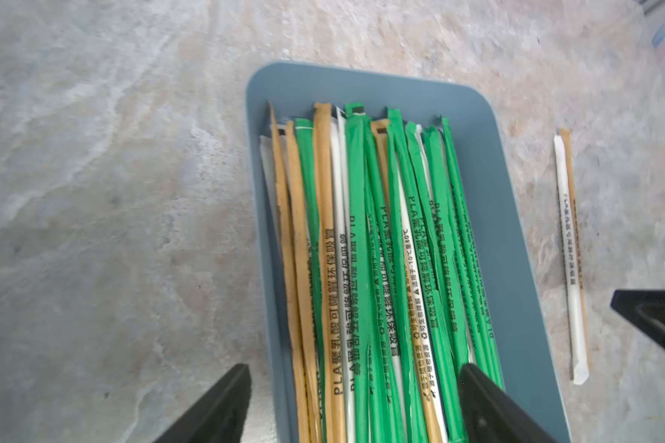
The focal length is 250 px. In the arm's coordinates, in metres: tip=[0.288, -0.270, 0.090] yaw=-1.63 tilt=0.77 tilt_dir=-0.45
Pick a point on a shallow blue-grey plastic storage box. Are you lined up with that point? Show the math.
Shallow blue-grey plastic storage box: pixel (488, 196)
Spot straight below the gripper: (323, 344)
Offset right in the image ~ 0.130 m
Offset up in the image ~ 0.098 m
Image right, in the arm's axes = (cos(yaw), sin(yaw)) = (cos(-1.63), sin(-1.63)) = (-0.059, -0.998)
Image up, in the arm's axes = (-sin(yaw), cos(yaw)) = (0.998, -0.059)
Move = offset right * image right + offset up * image up = 0.130 * (-0.059, -0.998) + 0.098 * (0.998, -0.059) = (0.090, -0.136) m
Goal = tip + move = (0.288, -0.270) + (0.090, -0.136) = (0.378, -0.406) m
Distance to move = sqrt(0.090**2 + (-0.136)**2) = 0.163 m
Lined up (within 0.02 m)? 0.163 >= 0.02, so no
